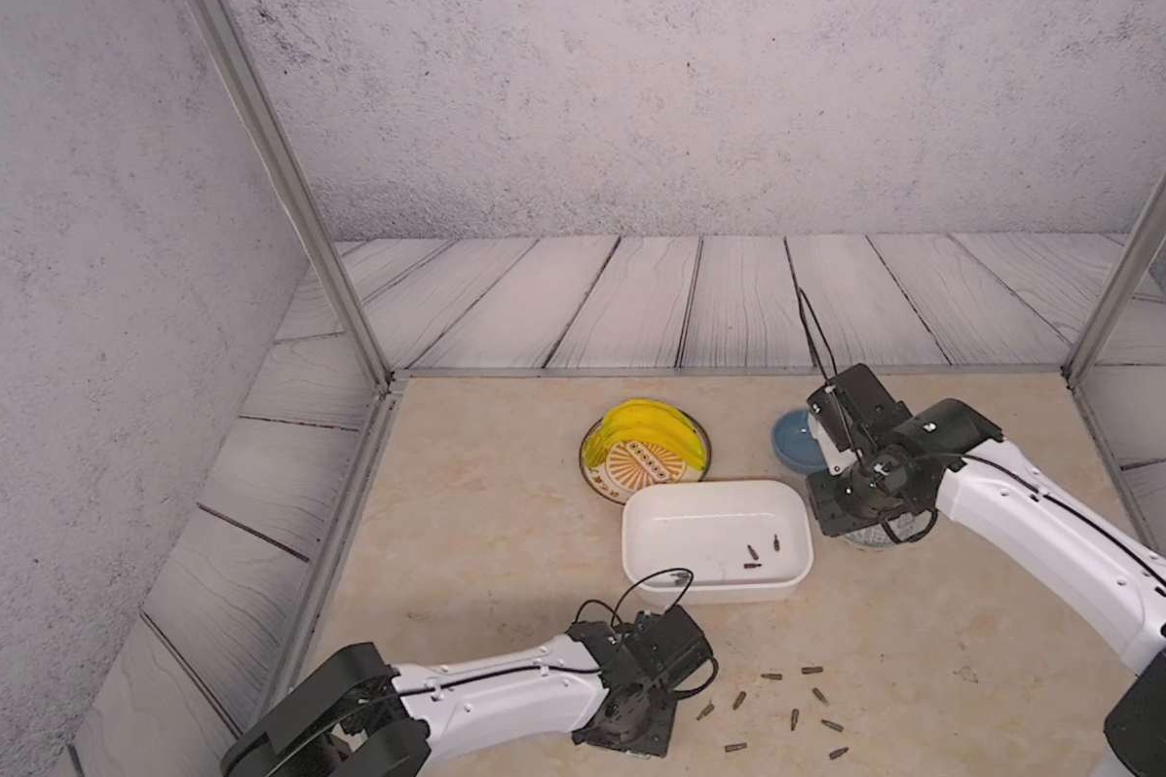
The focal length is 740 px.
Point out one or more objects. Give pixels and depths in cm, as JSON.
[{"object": "yellow banana bunch", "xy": [636, 420], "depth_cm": 109.3}]
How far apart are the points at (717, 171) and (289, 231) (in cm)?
59.8
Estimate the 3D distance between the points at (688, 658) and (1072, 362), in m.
0.90
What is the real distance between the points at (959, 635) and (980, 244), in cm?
56.3
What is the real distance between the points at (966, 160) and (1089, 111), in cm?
15.2
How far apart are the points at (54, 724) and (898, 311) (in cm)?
113.0
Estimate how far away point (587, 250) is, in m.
1.10
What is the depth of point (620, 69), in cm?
90.3
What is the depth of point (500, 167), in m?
0.99
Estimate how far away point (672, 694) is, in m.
0.79
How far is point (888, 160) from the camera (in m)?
0.99
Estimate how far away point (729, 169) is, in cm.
100.2
